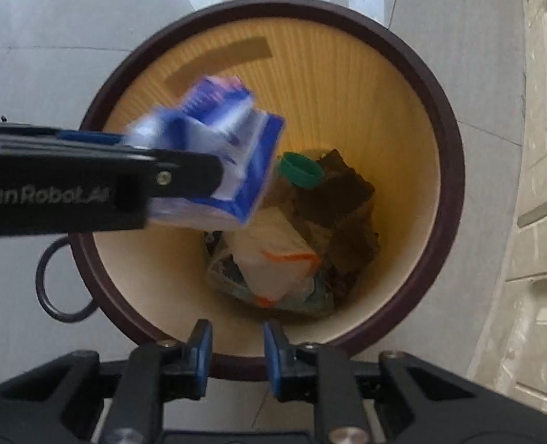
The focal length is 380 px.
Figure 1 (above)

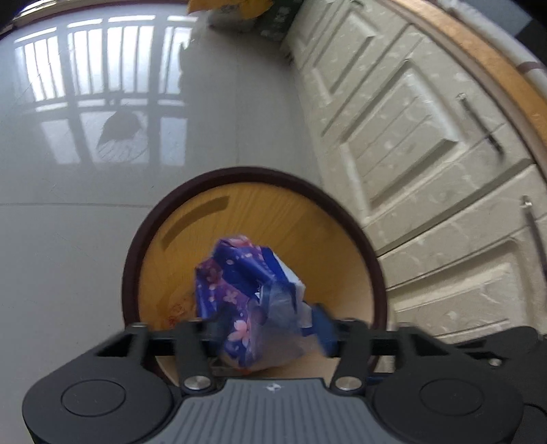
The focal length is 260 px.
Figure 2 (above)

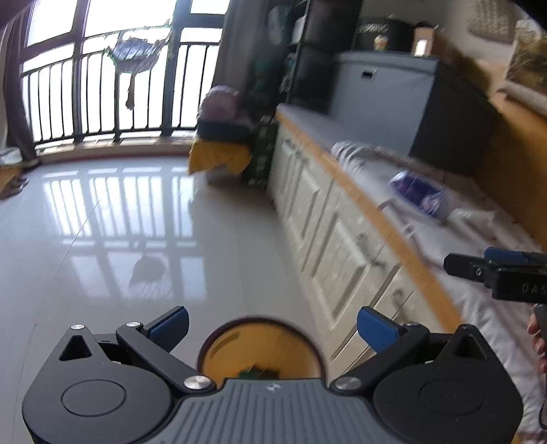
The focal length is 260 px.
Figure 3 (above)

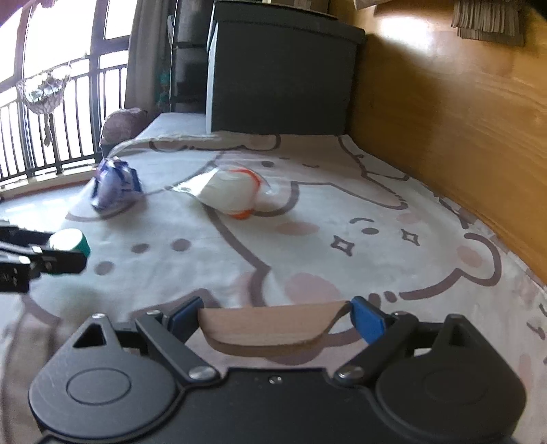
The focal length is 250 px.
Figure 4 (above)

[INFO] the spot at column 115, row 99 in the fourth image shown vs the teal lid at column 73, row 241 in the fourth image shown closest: teal lid at column 73, row 241 in the fourth image shown
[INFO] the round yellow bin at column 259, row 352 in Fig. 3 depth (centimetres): 59
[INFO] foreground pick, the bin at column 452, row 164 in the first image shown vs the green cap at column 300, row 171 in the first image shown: bin
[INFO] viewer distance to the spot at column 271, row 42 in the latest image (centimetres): 45
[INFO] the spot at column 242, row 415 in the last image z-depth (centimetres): 4
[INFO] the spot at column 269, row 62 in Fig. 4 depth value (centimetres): 48
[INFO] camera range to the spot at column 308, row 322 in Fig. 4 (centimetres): 12
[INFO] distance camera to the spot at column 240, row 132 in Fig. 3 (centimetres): 131
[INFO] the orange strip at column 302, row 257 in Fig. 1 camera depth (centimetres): 34
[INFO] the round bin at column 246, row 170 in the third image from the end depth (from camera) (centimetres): 24
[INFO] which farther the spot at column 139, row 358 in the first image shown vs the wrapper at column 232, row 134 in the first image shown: wrapper at column 232, row 134 in the first image shown
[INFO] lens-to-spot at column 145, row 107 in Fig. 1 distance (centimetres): 27
